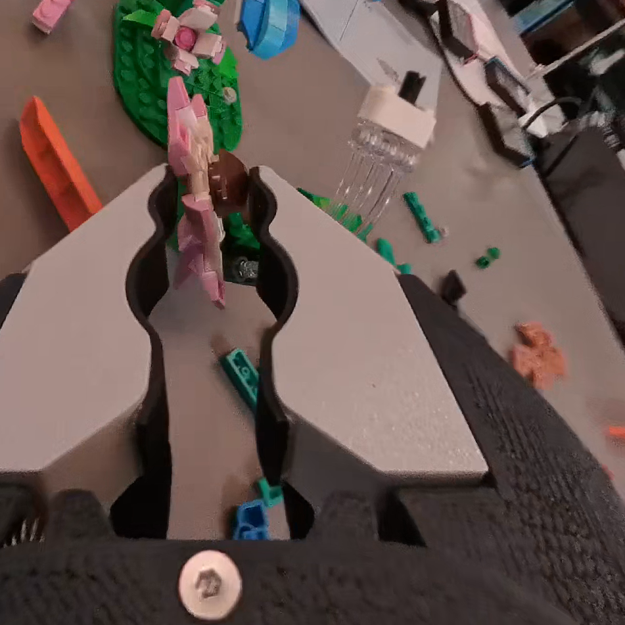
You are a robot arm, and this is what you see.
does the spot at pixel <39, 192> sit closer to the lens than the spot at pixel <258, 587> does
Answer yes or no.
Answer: no
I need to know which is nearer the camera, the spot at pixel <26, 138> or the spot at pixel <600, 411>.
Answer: the spot at pixel <26, 138>
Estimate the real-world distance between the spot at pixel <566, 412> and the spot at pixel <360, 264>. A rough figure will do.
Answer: 29 centimeters
